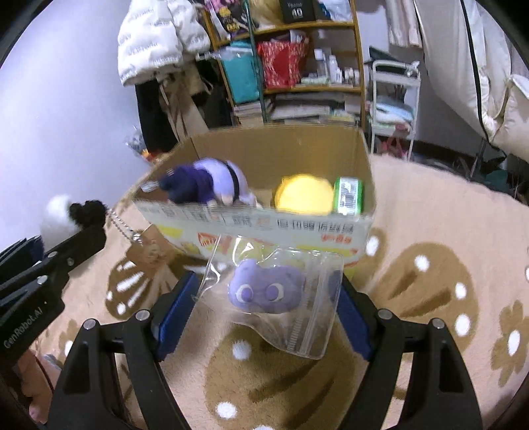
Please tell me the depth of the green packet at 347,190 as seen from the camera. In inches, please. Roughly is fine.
7 inches
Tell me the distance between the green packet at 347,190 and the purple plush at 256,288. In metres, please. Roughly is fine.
0.13 metres
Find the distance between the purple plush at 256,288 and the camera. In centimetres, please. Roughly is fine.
10 centimetres
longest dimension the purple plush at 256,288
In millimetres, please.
38 millimetres
